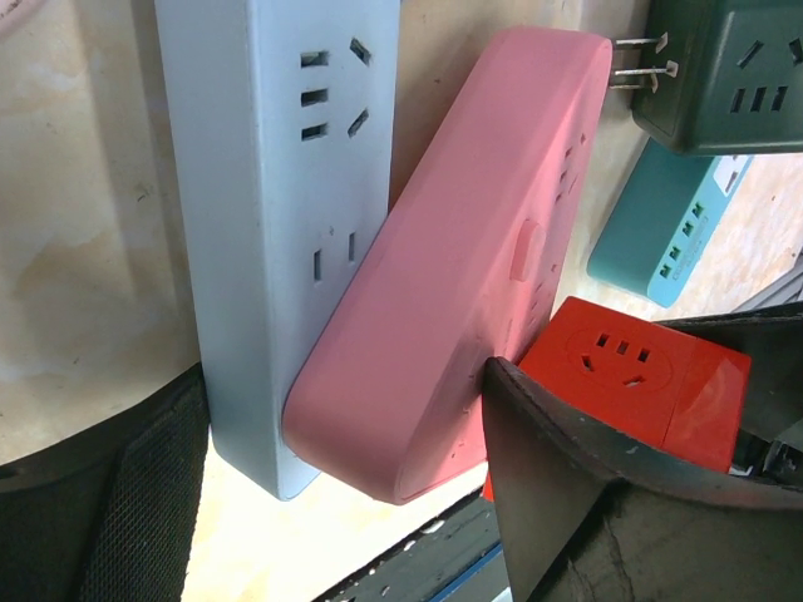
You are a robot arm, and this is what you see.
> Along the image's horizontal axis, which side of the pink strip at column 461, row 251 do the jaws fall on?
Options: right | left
left
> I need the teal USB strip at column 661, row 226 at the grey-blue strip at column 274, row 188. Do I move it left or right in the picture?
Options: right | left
left
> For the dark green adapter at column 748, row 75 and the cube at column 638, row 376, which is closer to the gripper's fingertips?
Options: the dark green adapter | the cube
the cube
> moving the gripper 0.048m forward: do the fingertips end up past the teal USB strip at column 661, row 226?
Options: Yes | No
No
